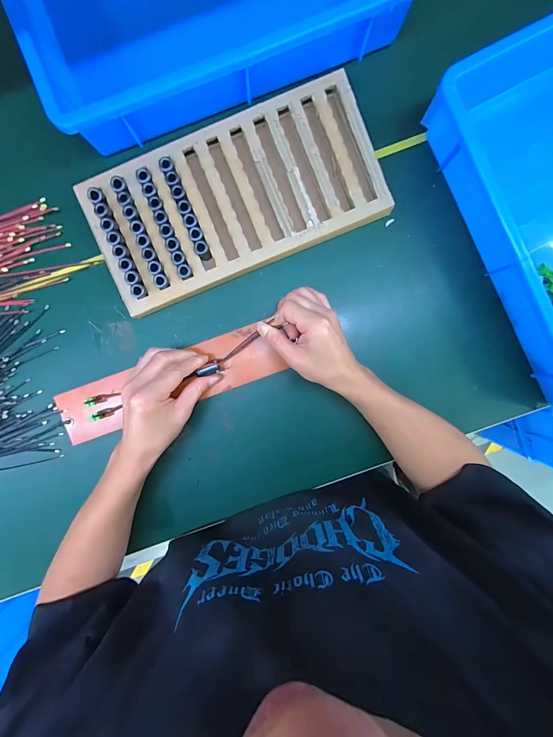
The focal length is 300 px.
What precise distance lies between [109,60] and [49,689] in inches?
27.24

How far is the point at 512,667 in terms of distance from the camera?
0.176m

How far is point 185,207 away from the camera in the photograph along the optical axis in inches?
14.20

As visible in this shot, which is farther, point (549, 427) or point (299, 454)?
point (549, 427)

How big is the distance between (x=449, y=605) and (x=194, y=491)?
12.21 inches

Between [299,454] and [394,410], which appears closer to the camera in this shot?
[394,410]

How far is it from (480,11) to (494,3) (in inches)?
1.02

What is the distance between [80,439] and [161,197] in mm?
328

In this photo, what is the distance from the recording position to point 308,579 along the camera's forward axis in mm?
250

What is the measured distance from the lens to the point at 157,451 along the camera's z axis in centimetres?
35.0

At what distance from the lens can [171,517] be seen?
40.5 cm

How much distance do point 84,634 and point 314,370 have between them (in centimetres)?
34.2

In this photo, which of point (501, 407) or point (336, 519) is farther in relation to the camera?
point (501, 407)

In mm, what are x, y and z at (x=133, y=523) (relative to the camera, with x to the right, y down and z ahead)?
(-189, 206, 391)

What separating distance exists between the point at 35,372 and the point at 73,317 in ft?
0.301

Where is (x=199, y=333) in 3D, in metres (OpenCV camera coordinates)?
(-0.105, -0.048, 0.401)

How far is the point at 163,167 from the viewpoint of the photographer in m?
0.356

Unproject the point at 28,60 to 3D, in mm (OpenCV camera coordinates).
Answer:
(-254, -316, 303)

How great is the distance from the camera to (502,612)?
0.207 metres

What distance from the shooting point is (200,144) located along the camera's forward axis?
1.180 feet

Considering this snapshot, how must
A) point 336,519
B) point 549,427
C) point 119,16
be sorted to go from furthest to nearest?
point 549,427 > point 119,16 > point 336,519

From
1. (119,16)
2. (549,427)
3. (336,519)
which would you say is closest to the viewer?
(336,519)

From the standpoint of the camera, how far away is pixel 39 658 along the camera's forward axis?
27.6 centimetres
